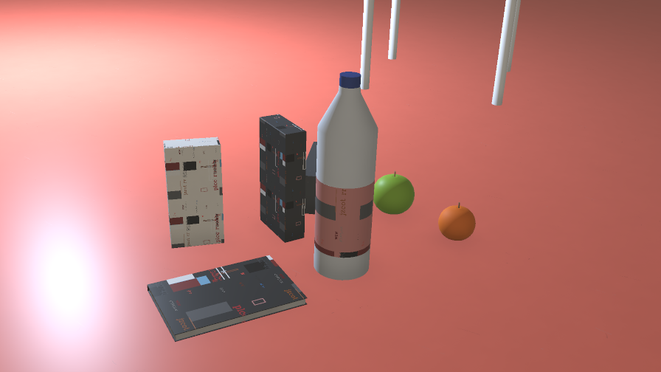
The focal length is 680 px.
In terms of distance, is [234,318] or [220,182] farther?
[220,182]

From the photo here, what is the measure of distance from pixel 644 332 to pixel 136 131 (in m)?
1.152

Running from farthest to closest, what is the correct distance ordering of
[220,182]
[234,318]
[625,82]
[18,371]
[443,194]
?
[625,82], [443,194], [220,182], [234,318], [18,371]

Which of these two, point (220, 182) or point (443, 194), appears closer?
point (220, 182)

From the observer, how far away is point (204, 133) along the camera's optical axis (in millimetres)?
1601

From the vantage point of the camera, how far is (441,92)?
196.8 cm

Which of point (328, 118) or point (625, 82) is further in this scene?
point (625, 82)

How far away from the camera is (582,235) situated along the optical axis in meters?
1.200

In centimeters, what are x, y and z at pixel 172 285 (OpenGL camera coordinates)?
(-23.1, -14.5, -99.4)

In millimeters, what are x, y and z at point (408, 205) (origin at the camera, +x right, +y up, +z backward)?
(140, -35, -1225)

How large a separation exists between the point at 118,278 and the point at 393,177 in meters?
0.503

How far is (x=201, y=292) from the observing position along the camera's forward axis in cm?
97.9

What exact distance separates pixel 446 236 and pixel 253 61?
1.251m

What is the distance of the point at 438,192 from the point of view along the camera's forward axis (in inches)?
52.96

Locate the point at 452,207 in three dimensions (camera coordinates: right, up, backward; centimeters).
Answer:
(20.8, -3.7, -115.5)

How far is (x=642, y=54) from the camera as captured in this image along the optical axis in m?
2.489

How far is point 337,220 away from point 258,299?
161 millimetres

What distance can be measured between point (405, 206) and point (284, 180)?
0.248m

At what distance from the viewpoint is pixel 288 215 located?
3.683ft

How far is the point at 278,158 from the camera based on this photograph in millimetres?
1098

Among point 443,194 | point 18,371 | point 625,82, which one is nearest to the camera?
point 18,371

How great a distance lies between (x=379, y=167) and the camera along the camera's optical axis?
1.447 metres

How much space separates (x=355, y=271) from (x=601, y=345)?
0.360 m
